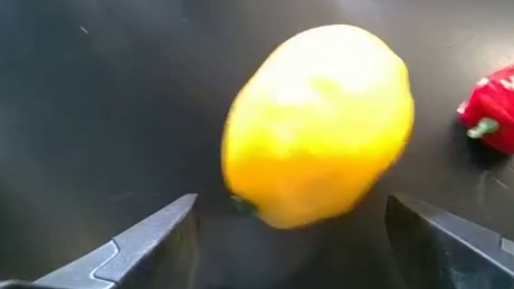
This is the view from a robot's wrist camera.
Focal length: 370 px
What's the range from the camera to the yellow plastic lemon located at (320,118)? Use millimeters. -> 91 millimeters
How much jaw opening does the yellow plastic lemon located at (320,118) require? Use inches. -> 2.4 inches
